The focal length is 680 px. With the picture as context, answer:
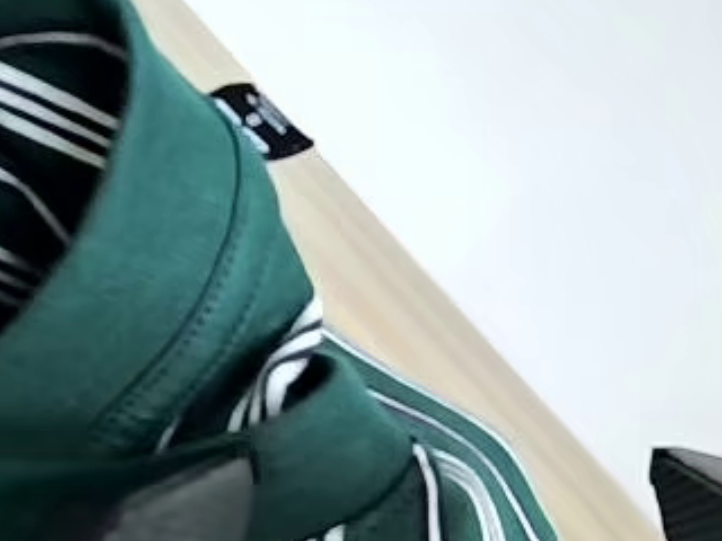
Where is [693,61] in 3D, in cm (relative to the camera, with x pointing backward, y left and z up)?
(-59.7, -27.0, 16.4)

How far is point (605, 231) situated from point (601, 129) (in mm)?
84

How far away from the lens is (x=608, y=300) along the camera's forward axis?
0.630 metres

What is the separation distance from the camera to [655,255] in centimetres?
61.9

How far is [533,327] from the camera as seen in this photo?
25.42 inches

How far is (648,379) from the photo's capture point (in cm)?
62.8

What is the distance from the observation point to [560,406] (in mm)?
646

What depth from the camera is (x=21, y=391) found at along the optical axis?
105 millimetres

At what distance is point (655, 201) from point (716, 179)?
0.165 feet

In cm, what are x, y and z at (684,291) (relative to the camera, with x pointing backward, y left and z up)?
(-61.6, -29.0, -1.9)

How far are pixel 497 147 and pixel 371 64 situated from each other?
13.2 cm

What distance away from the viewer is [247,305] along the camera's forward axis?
0.407ft

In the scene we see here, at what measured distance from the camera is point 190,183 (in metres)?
0.122

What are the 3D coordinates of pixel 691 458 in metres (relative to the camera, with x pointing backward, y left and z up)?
(-0.086, -0.043, -0.024)

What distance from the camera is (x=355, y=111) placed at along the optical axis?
659 millimetres

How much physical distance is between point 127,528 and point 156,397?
53mm
